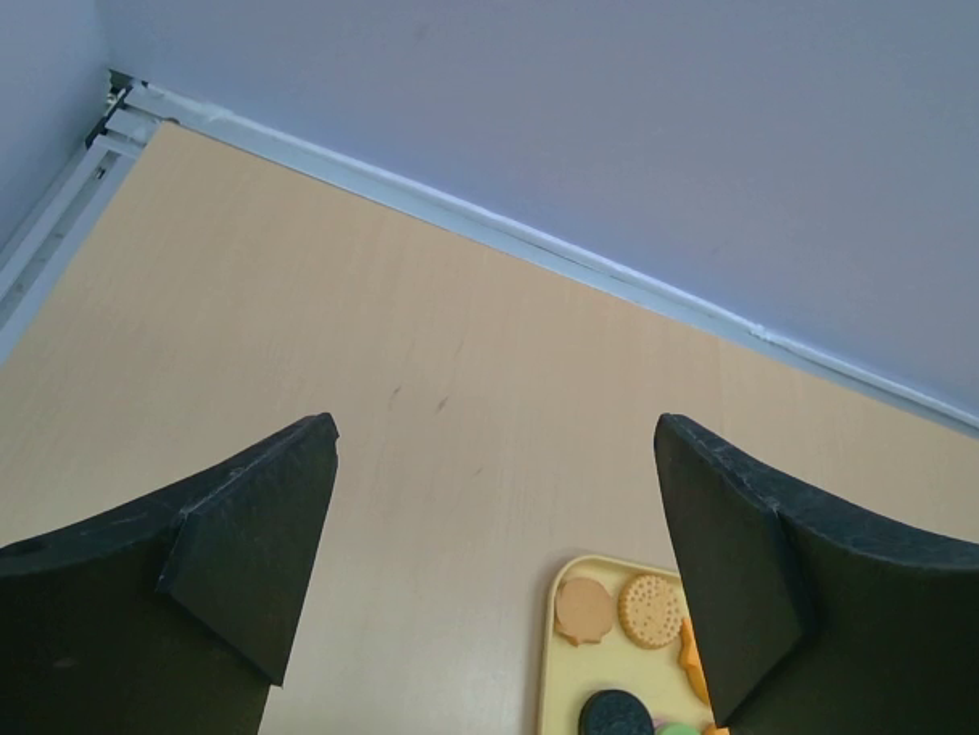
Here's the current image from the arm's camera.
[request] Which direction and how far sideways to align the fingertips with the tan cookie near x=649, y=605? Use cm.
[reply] right: 9.6
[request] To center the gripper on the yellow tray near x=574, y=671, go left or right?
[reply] right
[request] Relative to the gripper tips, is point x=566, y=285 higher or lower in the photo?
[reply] higher
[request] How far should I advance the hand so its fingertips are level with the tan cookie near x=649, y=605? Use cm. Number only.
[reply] 5.9
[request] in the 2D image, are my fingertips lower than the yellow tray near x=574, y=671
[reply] no
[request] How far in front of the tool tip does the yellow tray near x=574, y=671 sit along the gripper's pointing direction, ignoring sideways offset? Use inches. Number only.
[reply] 0.6
